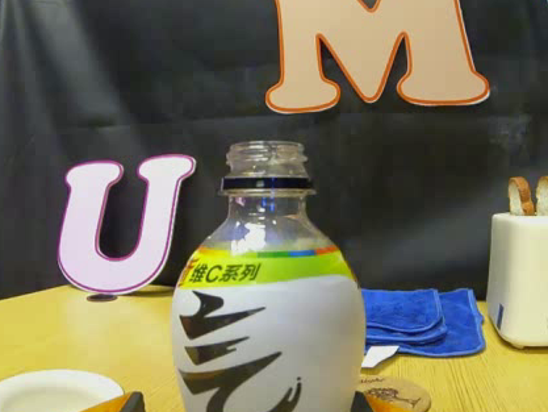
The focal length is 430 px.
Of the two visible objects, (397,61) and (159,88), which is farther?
(159,88)

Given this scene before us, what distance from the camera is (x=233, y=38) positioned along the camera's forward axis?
72.3 cm

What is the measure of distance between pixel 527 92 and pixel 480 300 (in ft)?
1.330

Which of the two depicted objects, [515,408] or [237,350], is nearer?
[237,350]

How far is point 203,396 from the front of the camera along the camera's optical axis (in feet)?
0.368

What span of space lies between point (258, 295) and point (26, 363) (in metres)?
0.414

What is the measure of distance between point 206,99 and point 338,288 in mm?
690

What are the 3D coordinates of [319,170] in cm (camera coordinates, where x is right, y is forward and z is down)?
(8.0, 72.0, -7.0)

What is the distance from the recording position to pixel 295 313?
109 mm

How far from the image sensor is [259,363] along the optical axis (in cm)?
10.6

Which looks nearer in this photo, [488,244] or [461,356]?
[461,356]

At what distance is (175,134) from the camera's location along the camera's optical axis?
77.0 centimetres

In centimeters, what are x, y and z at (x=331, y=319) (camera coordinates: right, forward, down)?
(1.6, 11.3, 3.6)

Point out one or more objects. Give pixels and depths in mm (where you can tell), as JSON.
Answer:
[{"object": "cup", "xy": [50, 400]}, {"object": "bottle", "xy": [266, 365], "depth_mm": 106}, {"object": "towel", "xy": [422, 316], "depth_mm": 506}, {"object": "coaster", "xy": [398, 391], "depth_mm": 343}]

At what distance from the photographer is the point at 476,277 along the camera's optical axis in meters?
0.639

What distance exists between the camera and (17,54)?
2.727 ft

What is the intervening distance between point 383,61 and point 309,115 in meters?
0.168

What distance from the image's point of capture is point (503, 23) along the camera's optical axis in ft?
1.935
